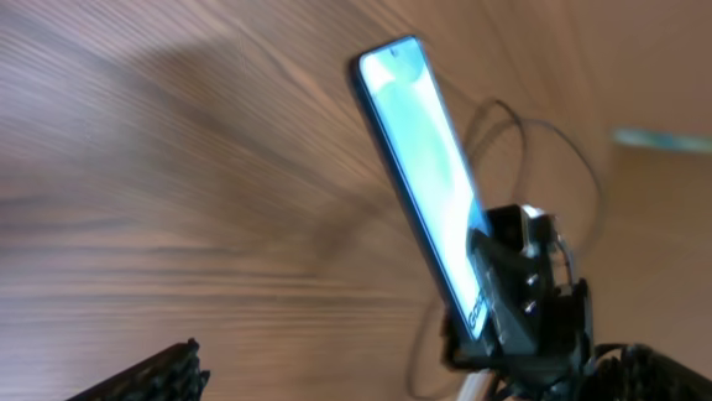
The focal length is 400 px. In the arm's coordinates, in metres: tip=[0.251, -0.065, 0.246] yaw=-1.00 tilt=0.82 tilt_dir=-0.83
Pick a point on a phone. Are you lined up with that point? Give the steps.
Phone: at (393, 82)
Where the gripper would land if lowered straight down: (111, 186)
Error right in the picture ≈ 0.083 m
Error up in the picture ≈ 0.065 m
Picture right, in the arm's axes = (cos(yaw), sin(yaw)) = (cos(-1.00), sin(-1.00)) = (0.540, -0.841)
Picture up, in the arm's axes = (-sin(yaw), cos(yaw)) = (0.841, 0.540)
Move = error right · picture right + error up · picture up = 0.083 · (0.540, -0.841) + 0.065 · (0.841, 0.540) = (0.099, -0.035) m
Goal = tip + move = (0.251, -0.065) + (0.099, -0.035) = (0.350, -0.100) m
Length of the move = √(0.099² + (-0.035)²) = 0.105 m
Lined up (within 0.02 m)? 0.105 ≥ 0.02, so no
